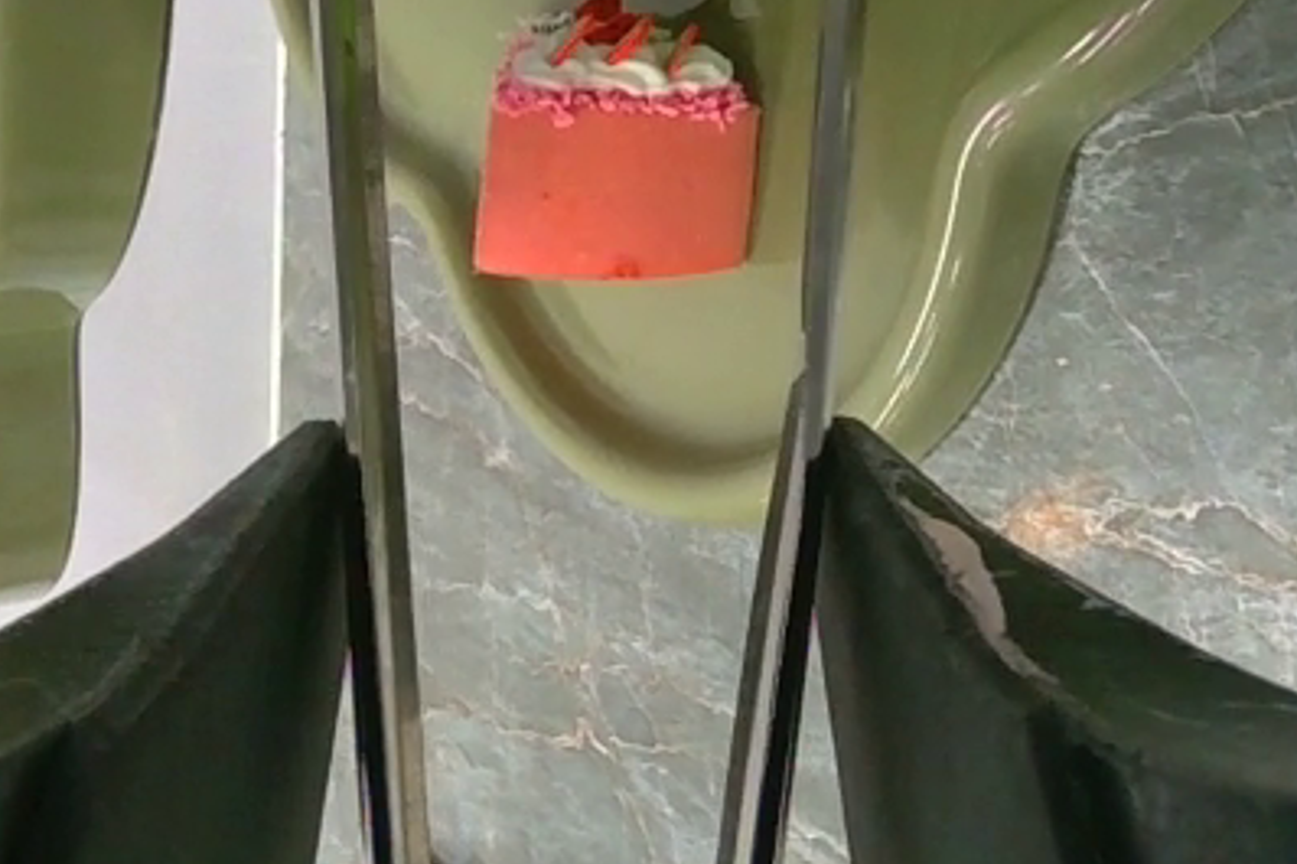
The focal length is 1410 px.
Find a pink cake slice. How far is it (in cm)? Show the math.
Pixel: (620, 161)
Opposite edges: (489, 129), (755, 156)
Apparent span = sqrt((755 - 489)^2 + (156 - 129)^2) = 267 px
Physical span ≈ 4.5 cm
Depth = focal length * physical span / apparent span = 1410 * 4.5 / 267 = 23.8 cm
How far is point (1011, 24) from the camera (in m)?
0.20
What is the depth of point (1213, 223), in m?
0.18
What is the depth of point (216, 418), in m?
0.53
